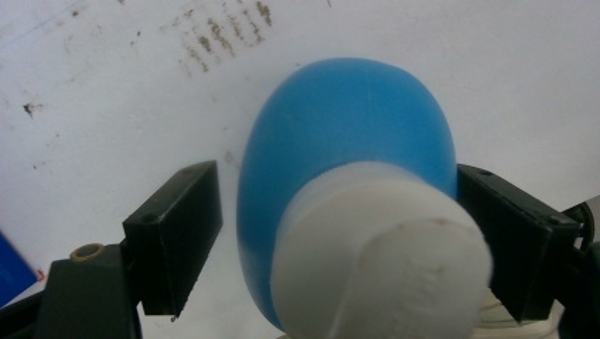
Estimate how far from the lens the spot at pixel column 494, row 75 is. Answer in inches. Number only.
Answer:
8.7
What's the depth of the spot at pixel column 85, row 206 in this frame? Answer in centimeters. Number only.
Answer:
23.6
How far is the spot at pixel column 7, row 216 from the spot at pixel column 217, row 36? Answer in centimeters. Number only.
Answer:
21.4
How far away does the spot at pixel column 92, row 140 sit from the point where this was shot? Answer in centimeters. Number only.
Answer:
22.3
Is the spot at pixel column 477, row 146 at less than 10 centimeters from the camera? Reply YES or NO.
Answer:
NO.
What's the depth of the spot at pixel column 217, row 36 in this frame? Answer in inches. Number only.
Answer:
8.2
